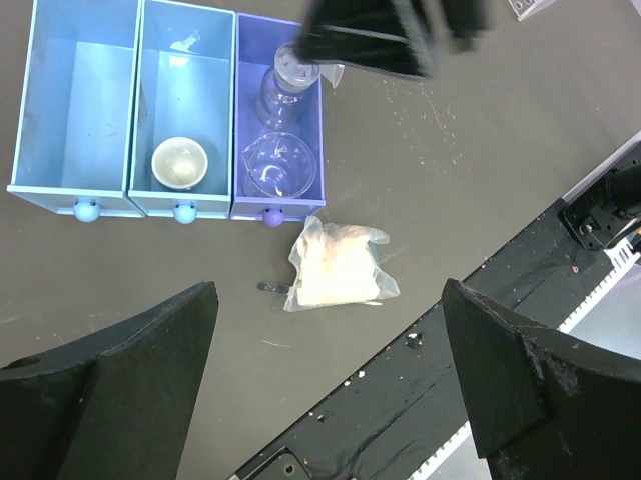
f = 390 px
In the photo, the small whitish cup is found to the left of the gripper.
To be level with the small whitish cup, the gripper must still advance 18.6 cm.
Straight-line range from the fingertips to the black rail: 32.8 cm.
